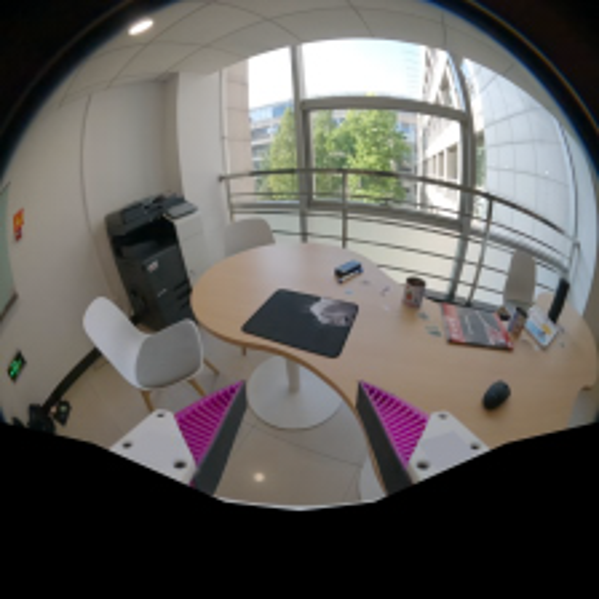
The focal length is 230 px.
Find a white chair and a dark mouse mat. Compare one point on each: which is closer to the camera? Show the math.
White chair: at (140, 348), depth ≈ 101.5 cm
Dark mouse mat: at (295, 324), depth ≈ 68.0 cm
Comparison: 68.0 < 101.5
Answer: dark mouse mat
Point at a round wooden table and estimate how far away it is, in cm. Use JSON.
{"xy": [402, 375], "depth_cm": 49.8}
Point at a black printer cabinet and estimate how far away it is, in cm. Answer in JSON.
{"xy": [148, 258], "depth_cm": 132.5}
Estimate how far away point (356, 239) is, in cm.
204.4
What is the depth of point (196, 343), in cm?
104.5
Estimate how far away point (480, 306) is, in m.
1.733
